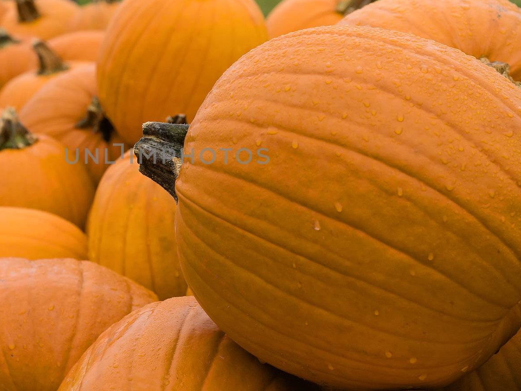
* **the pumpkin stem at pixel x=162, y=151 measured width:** 5 centimeters
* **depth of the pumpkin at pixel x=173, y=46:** 127 centimeters
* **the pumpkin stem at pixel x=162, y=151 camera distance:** 92 centimeters
